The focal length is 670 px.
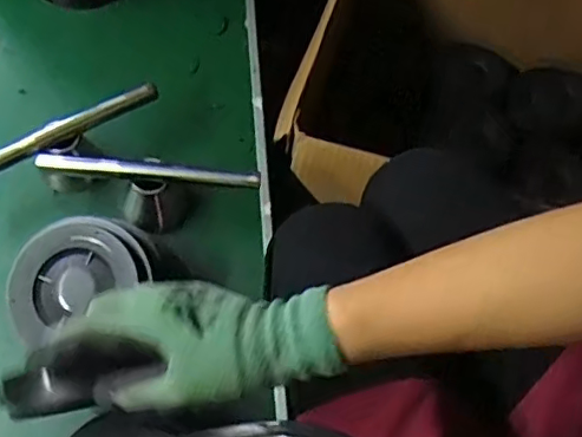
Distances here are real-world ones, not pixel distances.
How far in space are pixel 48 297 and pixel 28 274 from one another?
2.5 cm

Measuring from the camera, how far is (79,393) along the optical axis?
1.423 feet

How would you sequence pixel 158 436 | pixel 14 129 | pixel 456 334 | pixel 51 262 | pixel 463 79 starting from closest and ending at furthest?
pixel 456 334, pixel 158 436, pixel 51 262, pixel 14 129, pixel 463 79

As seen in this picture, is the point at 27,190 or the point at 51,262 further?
the point at 27,190

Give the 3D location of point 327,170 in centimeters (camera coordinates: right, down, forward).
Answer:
(3.8, -5.0, 71.1)

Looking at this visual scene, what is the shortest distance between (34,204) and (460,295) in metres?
0.45

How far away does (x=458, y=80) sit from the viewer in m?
1.03

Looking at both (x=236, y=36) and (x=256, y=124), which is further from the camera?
(x=236, y=36)

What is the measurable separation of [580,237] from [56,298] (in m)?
0.39

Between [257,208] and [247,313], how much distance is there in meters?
0.27

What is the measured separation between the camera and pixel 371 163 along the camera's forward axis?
693 mm

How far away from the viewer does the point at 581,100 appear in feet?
3.27

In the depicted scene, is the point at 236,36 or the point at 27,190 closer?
the point at 27,190

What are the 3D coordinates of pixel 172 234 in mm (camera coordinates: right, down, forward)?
(-115, 16, 653)

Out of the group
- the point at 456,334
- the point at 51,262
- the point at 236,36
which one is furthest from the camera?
the point at 236,36

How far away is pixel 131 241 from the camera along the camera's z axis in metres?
0.55

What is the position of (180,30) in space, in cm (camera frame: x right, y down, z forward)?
(-13.2, -22.4, 79.4)

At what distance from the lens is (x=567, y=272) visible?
14.02 inches

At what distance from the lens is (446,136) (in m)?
1.13

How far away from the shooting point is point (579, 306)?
36.1cm

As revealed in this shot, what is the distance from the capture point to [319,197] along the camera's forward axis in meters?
0.74

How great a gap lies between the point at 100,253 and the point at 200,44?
34.5cm

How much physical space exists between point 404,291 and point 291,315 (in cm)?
6.7
